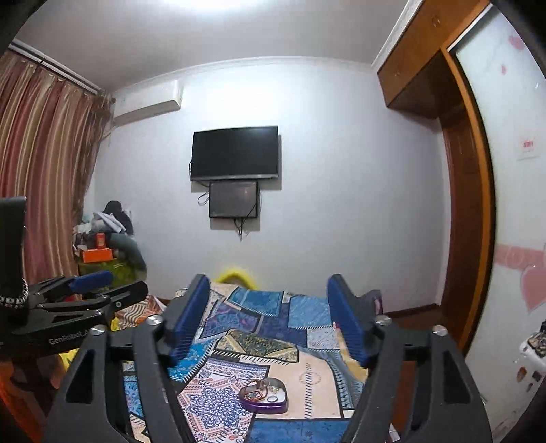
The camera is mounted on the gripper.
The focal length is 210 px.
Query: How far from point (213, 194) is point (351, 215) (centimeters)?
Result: 112.6cm
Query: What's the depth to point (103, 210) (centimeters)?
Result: 179.8cm
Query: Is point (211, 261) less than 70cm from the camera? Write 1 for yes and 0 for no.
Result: 0
